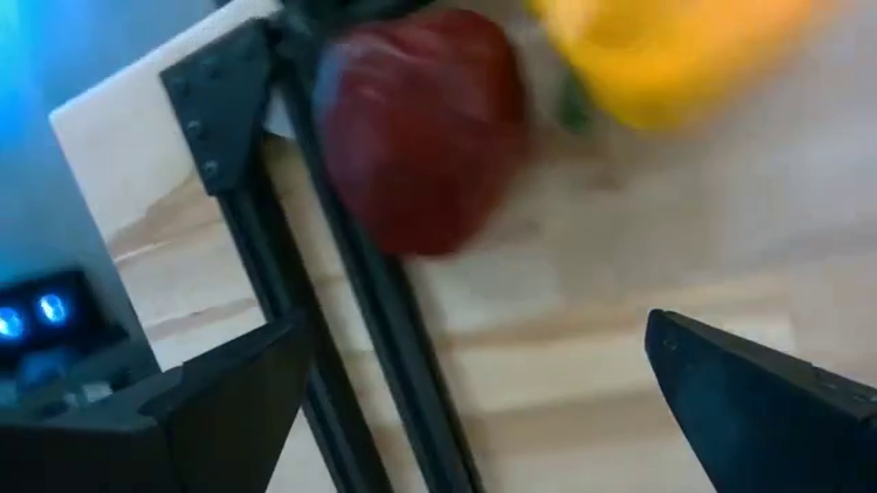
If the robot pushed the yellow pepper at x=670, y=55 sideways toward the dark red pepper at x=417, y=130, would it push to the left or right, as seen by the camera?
left
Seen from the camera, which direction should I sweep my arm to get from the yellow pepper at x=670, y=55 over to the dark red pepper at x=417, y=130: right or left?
left
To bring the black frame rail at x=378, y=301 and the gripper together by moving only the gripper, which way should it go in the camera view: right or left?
left
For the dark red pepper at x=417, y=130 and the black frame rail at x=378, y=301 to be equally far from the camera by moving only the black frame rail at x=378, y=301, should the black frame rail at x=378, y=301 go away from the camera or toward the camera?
toward the camera
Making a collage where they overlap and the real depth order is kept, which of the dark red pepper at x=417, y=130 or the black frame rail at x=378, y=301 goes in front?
the dark red pepper
